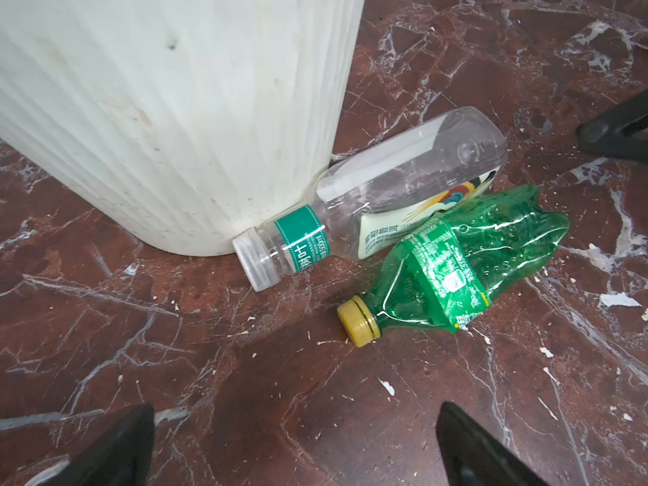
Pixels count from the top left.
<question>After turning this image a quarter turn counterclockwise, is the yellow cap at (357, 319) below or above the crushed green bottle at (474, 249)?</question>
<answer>Below.</answer>
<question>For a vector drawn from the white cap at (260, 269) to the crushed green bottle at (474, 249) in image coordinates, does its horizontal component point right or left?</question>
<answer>Right.</answer>
